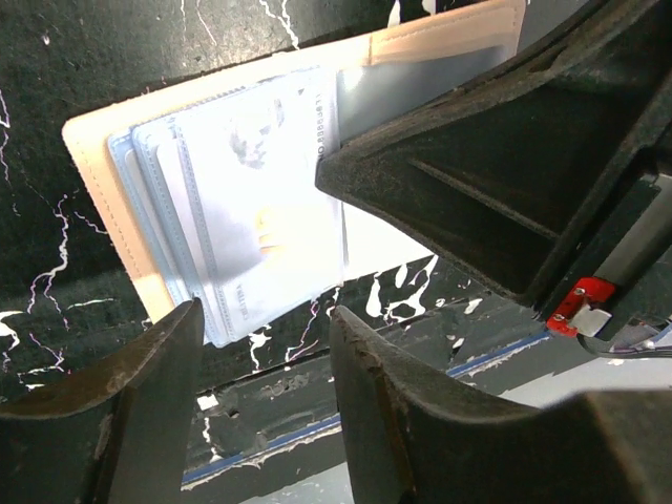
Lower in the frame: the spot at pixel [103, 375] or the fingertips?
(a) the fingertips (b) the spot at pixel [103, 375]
b
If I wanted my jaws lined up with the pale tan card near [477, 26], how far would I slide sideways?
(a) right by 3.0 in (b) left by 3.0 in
a
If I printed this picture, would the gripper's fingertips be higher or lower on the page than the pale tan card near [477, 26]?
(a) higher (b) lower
b
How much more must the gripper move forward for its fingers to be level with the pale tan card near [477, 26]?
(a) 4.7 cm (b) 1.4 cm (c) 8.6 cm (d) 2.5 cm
c
